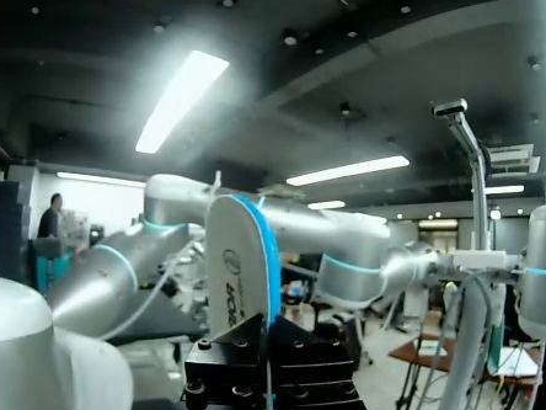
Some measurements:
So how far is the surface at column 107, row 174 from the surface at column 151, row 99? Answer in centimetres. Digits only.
210.8
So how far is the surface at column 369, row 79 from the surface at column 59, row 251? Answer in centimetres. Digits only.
326.4
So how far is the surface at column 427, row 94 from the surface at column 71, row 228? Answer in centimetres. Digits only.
607.4
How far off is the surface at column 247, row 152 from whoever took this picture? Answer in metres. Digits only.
4.489
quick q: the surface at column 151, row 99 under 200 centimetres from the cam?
No
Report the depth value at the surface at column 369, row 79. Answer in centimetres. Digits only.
247.5
